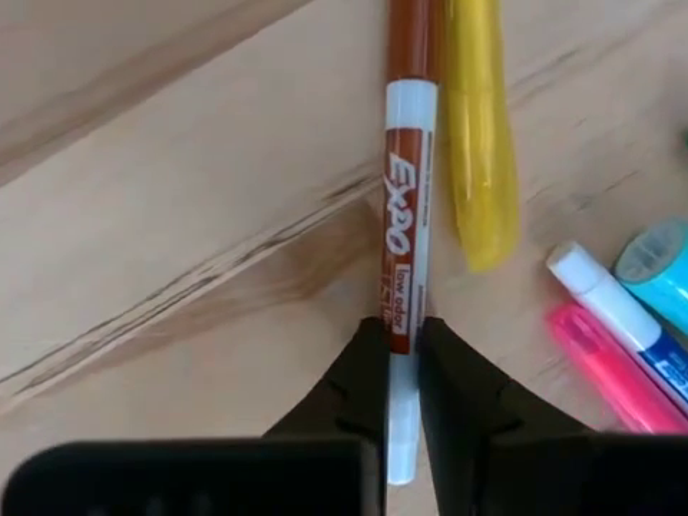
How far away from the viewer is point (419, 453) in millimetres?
105

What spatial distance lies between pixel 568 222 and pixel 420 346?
0.043 m

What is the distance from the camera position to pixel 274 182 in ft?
0.318

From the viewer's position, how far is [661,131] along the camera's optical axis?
0.323 feet

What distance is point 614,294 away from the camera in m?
0.097

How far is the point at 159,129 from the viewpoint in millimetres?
95

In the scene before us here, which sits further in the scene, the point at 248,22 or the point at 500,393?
the point at 248,22

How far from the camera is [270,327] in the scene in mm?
101

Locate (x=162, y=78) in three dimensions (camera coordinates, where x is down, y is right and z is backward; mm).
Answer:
(-36, -36, -94)

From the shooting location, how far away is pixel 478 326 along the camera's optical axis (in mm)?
102

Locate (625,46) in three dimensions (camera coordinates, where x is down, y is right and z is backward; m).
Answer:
(-0.045, 0.059, -0.096)

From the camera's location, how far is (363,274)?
10.1cm

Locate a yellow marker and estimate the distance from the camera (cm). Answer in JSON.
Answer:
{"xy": [478, 136], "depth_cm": 9.5}

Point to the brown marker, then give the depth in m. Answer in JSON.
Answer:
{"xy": [399, 273], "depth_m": 0.098}

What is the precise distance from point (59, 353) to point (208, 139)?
55 millimetres

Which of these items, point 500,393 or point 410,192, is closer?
point 500,393

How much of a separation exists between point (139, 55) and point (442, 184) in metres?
0.067
